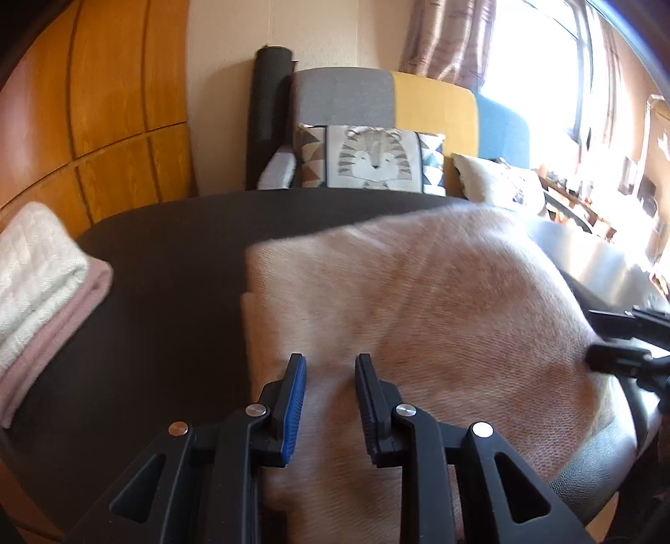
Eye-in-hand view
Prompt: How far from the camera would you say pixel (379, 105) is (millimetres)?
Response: 754 millimetres

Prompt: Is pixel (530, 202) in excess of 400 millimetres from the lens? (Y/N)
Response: Y

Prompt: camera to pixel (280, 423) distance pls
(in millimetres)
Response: 64 millimetres

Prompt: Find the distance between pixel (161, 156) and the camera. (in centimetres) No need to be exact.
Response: 76 centimetres

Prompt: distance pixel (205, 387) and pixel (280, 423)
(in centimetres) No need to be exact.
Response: 9 centimetres

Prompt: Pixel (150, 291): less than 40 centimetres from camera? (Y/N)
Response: Y

